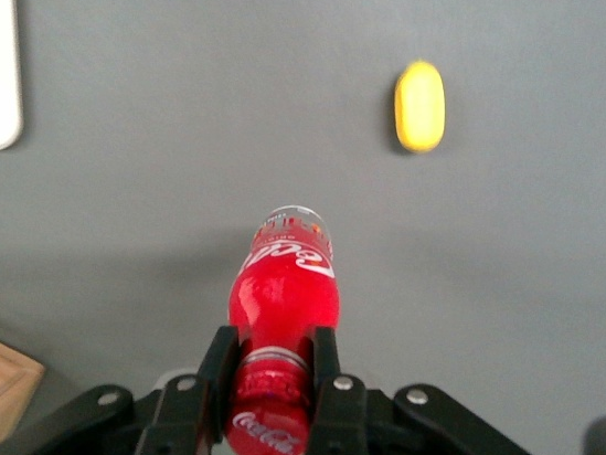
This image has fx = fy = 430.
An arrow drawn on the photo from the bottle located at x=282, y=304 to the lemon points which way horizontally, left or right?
right

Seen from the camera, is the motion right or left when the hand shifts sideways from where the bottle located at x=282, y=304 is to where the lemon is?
right

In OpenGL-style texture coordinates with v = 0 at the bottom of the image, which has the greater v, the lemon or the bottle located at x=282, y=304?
the lemon

